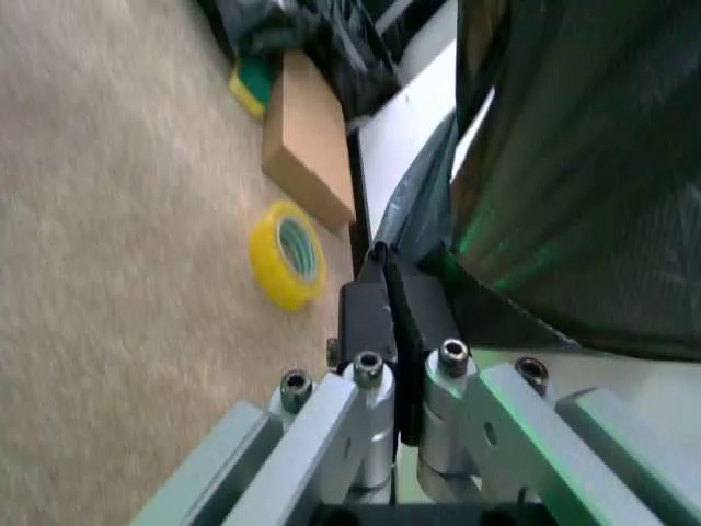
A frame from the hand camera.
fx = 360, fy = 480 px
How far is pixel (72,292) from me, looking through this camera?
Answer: Around 12.2 in.
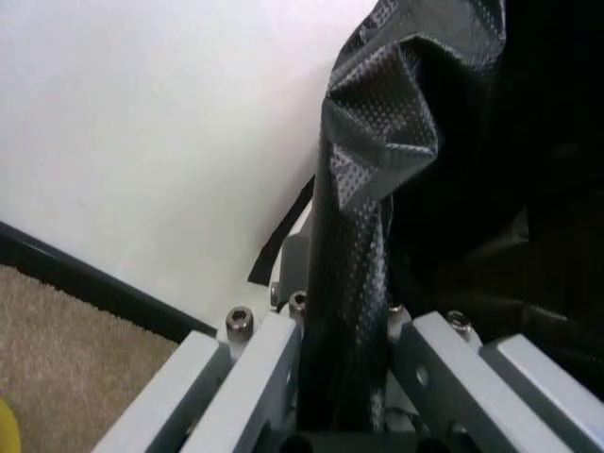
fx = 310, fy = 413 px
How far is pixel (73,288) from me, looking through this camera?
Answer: Around 16.6 in.
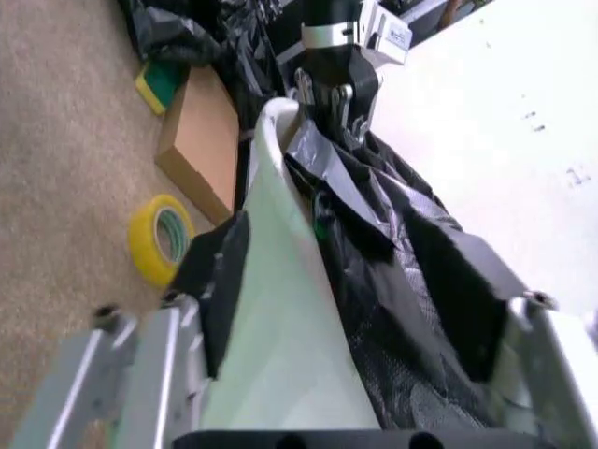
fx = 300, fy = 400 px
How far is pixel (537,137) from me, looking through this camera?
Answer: Around 20.8 in.
